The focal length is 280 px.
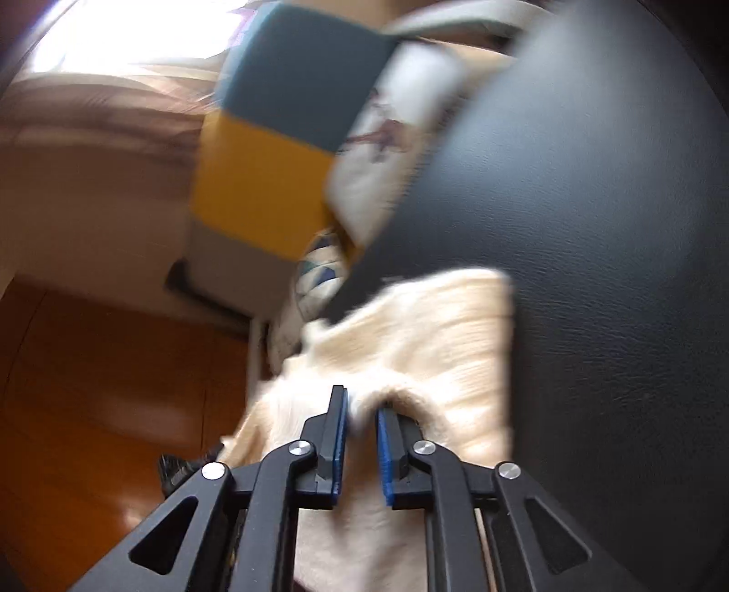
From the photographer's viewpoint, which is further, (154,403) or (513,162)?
(154,403)

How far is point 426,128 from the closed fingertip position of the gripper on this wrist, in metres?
0.440

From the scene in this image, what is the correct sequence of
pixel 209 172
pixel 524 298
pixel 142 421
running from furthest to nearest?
pixel 142 421, pixel 209 172, pixel 524 298

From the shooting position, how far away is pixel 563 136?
0.295 feet

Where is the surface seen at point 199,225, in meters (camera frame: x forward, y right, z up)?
(0.802, -0.530, 0.299)

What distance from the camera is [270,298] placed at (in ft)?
3.356

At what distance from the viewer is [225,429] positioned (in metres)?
1.197

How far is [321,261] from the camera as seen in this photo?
0.713 m

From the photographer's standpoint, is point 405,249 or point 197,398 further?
point 197,398

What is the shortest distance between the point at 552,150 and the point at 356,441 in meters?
0.167

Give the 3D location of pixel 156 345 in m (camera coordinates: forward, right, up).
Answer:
(1.225, -1.084, -0.165)

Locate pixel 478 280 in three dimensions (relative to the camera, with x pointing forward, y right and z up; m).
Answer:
(0.129, 0.059, 0.017)

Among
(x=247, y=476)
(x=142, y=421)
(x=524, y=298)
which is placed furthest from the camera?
(x=142, y=421)

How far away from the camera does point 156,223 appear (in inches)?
35.29

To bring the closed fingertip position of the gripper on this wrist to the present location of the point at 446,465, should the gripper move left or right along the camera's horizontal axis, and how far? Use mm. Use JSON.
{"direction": "right", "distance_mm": 24}

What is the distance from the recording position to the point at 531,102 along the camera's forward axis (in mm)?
106

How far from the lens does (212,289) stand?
1.020 m

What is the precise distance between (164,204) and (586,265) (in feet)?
3.972

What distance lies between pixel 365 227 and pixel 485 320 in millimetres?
466

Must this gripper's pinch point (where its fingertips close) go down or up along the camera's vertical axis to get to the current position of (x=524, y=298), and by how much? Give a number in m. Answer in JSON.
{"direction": "up", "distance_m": 0.044}

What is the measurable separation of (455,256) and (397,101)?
0.426 m

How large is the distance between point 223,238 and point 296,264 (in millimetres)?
271

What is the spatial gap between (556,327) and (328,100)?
0.686m

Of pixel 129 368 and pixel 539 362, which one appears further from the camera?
pixel 129 368

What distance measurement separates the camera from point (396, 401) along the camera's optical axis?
0.355ft

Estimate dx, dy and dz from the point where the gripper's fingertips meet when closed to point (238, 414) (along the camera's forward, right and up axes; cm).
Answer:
(114.3, -60.9, -46.8)

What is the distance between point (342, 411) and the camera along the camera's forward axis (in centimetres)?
10.6
